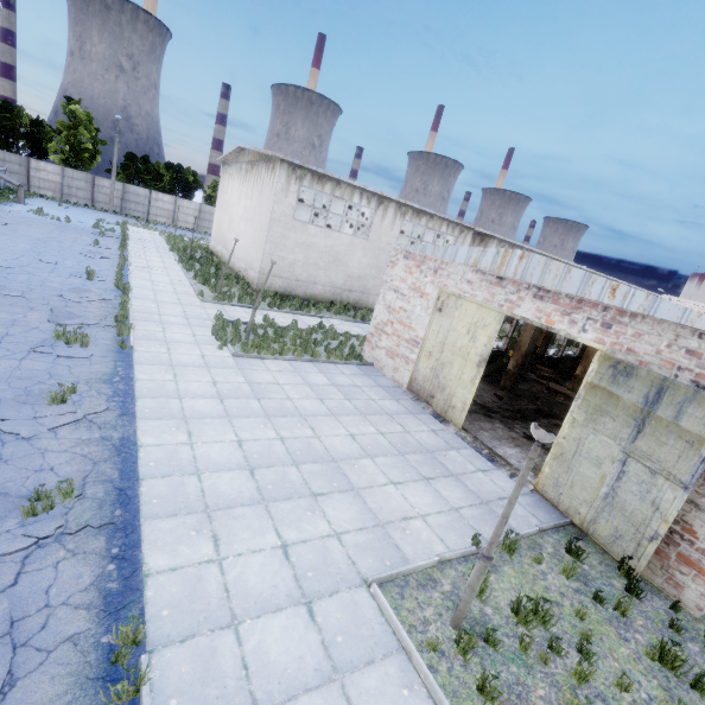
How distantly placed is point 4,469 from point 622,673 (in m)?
9.81

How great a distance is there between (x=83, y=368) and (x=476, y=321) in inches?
436

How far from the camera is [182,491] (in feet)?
21.9

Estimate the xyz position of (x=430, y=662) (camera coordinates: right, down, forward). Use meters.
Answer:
(1.02, 4.07, 5.07)

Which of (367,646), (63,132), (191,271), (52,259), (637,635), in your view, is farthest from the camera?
(63,132)

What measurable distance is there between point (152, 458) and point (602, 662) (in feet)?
26.6

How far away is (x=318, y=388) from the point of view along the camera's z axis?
12.5 m

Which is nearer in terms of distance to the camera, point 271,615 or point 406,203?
point 271,615

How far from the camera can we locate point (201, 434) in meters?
8.38

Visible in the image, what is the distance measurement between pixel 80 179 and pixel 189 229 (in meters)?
12.3

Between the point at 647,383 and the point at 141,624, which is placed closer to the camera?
the point at 141,624

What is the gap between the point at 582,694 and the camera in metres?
5.23

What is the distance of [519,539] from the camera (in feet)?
24.3

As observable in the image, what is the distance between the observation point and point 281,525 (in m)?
6.59

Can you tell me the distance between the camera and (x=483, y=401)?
15428 millimetres

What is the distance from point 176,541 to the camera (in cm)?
572

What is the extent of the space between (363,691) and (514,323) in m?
19.7

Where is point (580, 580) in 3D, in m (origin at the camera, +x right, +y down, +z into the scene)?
(4.33, 4.32, 7.30)

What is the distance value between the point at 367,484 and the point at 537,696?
419cm

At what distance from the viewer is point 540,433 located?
4628 mm

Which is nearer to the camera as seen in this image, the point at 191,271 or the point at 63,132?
the point at 191,271

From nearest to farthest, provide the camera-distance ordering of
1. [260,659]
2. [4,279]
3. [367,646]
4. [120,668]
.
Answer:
[120,668] < [260,659] < [367,646] < [4,279]

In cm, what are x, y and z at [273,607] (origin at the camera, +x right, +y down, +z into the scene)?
(-107, 344, 519)
